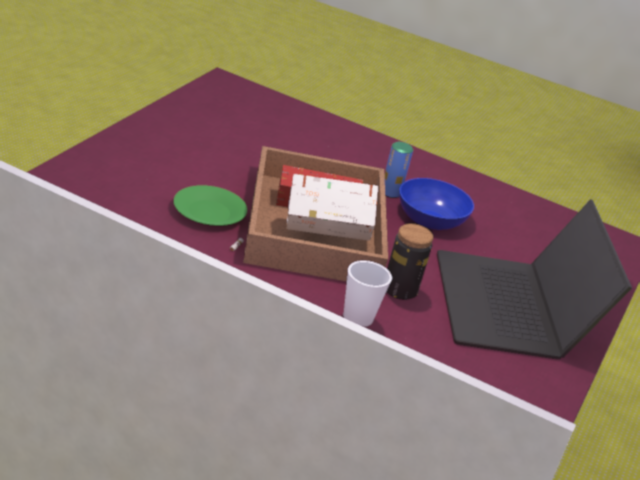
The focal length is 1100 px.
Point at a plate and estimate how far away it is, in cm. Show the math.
Position in the image: (210, 205)
Edges: (175, 205), (245, 205)
Size in pixels = 245 - 175 = 70 px
Physical size: about 16.1 cm
Depth = focal length * physical size / size in pixels = 1100 * 16.1 / 70 = 253.0 cm
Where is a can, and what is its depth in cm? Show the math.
Position in the image: (397, 168)
Edges: (389, 196), (404, 142)
Size in pixels = sqrt((404 - 389)^2 + (196 - 142)^2) = 56 px
Physical size: about 13.9 cm
Depth = focal length * physical size / size in pixels = 1100 * 13.9 / 56 = 273.0 cm
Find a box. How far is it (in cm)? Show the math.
Position in the image: (332, 207)
Edges: (290, 201), (375, 213)
Size in pixels = sqrt((375 - 290)^2 + (213 - 201)^2) = 86 px
Physical size: about 18.7 cm
Depth = focal length * physical size / size in pixels = 1100 * 18.7 / 86 = 239.2 cm
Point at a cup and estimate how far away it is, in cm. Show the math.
Position in the image: (365, 291)
Edges: (347, 285), (381, 300)
Size in pixels = sqrt((381 - 347)^2 + (300 - 285)^2) = 37 px
Physical size: about 7.4 cm
Depth = focal length * physical size / size in pixels = 1100 * 7.4 / 37 = 220.0 cm
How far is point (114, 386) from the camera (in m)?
2.23
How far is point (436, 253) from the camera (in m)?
2.55
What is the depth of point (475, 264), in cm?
252.0
